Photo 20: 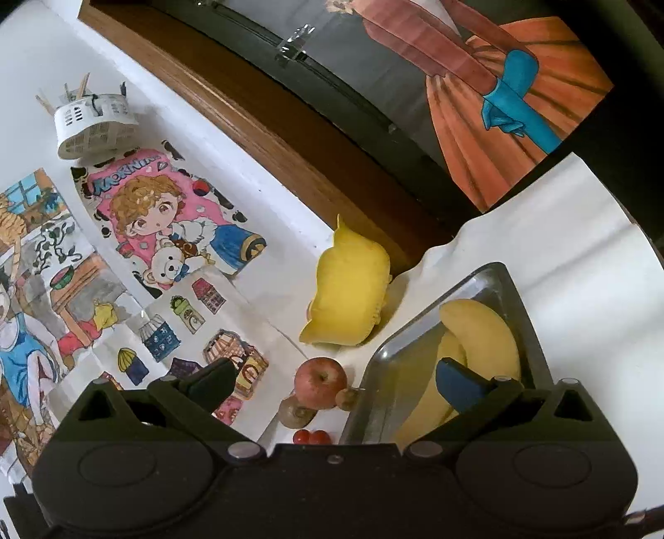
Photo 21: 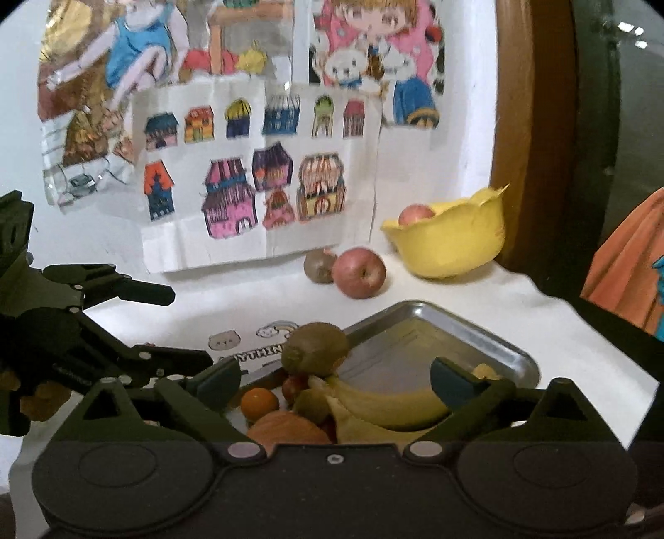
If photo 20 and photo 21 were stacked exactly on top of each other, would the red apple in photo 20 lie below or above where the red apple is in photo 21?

below

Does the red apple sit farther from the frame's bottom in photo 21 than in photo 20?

yes

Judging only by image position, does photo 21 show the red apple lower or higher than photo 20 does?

higher

